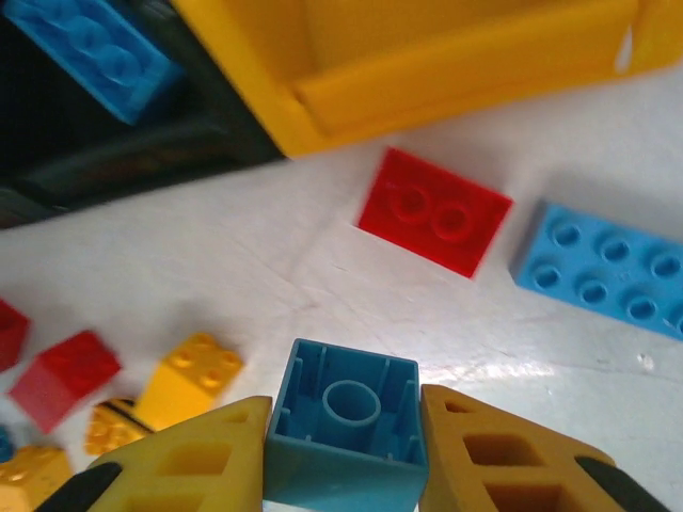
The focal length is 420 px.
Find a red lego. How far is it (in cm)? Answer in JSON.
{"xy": [432, 212], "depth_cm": 15.3}
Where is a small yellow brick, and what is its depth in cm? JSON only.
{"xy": [190, 378], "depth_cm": 18.9}
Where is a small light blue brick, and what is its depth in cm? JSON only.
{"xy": [89, 37], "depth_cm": 16.2}
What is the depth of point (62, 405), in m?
0.21
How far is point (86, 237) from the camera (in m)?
0.22
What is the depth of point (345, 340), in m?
0.20
